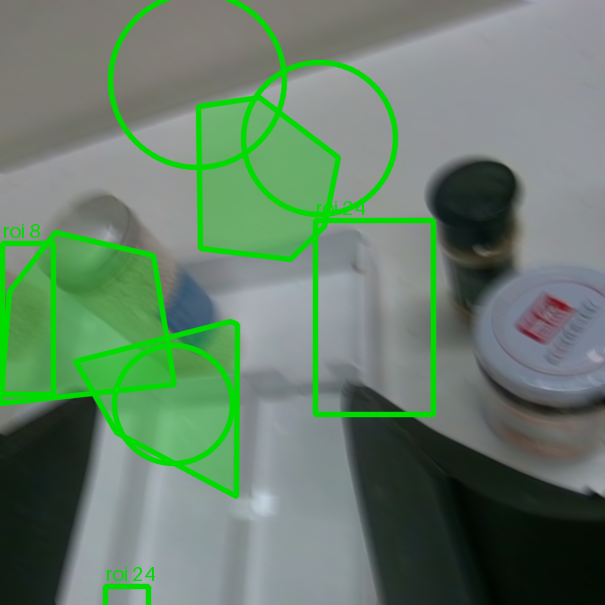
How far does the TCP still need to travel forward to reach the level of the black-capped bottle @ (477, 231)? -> 116 millimetres
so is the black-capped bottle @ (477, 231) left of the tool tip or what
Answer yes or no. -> No
